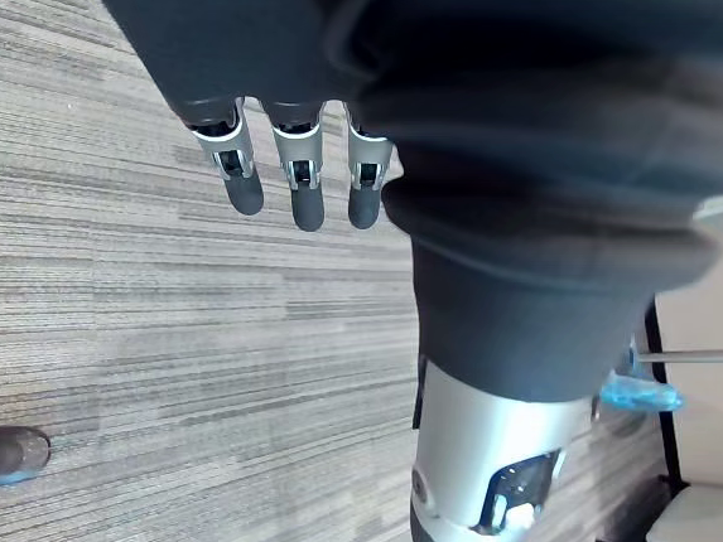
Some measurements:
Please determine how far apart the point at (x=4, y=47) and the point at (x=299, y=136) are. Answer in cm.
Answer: Just about 57.8 cm.
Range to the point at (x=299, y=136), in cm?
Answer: The depth is 15.4 cm.
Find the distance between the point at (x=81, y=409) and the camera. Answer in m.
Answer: Somewhere near 0.489 m.
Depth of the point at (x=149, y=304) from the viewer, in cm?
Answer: Looks like 54.3 cm.
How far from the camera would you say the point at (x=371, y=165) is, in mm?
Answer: Maybe 148 mm.
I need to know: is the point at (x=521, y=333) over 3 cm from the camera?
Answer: Yep
